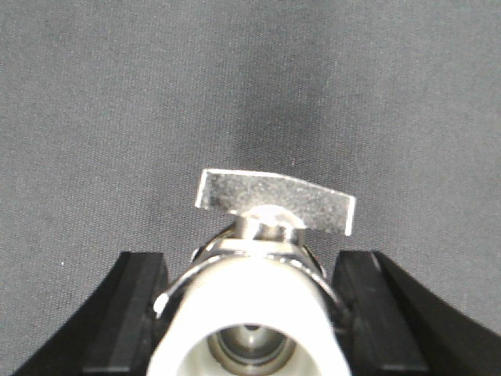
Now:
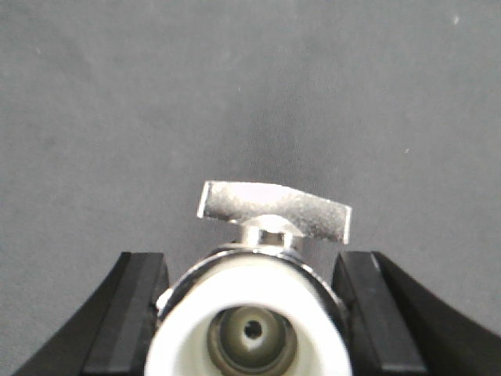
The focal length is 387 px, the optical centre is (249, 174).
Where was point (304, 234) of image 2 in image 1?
moved
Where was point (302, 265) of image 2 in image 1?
on the gripper
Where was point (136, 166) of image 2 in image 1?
[20, 47]
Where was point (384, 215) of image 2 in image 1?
[437, 67]
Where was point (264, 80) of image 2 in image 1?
out of view
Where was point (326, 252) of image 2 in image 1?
[343, 142]
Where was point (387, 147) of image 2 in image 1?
out of view
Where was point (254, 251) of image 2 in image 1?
moved
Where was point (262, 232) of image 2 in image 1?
moved
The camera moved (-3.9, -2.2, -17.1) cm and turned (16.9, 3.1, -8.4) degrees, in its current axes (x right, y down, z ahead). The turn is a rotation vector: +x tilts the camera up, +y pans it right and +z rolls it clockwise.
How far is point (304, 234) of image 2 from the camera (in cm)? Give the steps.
Same point in image 1: it moved, so can't triangulate
Estimated depth ≈ 12.7 cm
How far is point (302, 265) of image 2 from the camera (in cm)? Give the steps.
Same point in image 1: it moves with the camera, so can't triangulate
Estimated depth ≈ 10.3 cm
